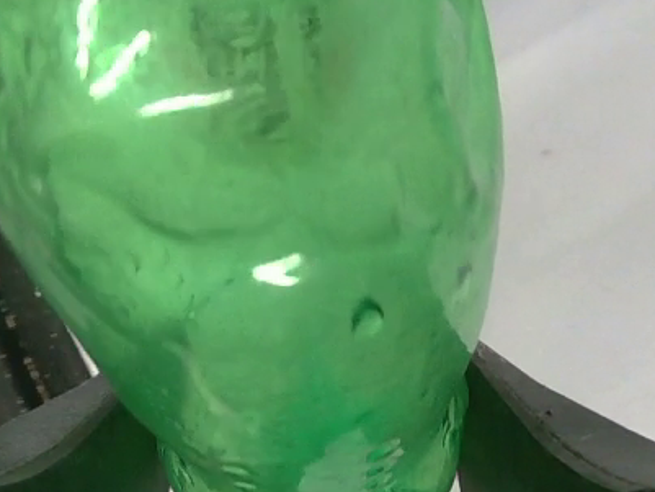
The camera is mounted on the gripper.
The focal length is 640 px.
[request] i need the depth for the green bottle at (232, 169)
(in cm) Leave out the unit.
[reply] 6.5
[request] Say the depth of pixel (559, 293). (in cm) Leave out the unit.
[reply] 30.0
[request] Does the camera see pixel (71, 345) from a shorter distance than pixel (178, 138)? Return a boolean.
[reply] false
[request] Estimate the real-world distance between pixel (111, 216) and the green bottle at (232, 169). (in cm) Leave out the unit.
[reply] 1.3
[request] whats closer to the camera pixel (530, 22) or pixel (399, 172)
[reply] pixel (399, 172)
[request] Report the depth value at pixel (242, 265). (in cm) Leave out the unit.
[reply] 6.7
